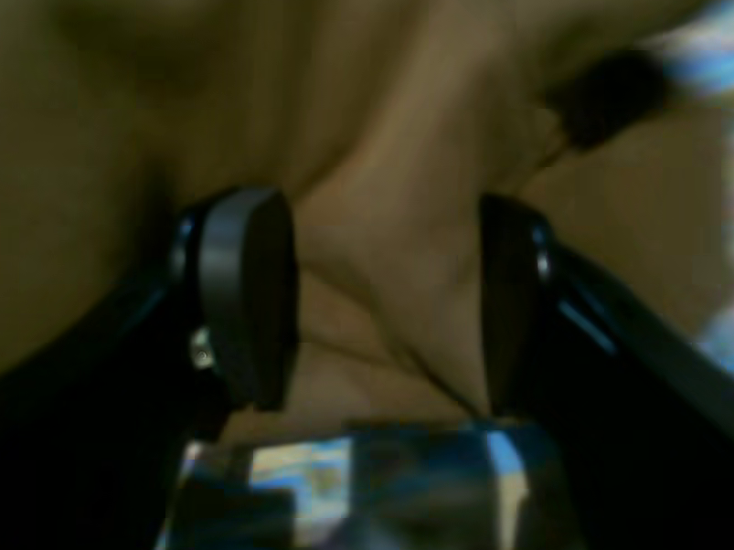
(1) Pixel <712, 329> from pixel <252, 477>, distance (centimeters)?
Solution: approx. 12.3 cm
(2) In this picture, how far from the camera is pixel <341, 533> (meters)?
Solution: approx. 0.129 m
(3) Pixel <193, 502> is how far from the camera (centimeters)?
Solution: approx. 13.2 cm
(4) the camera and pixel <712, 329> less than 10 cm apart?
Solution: no
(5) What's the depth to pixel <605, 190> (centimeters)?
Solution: approx. 12.5 cm
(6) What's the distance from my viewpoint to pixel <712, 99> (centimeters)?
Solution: approx. 13.6 cm
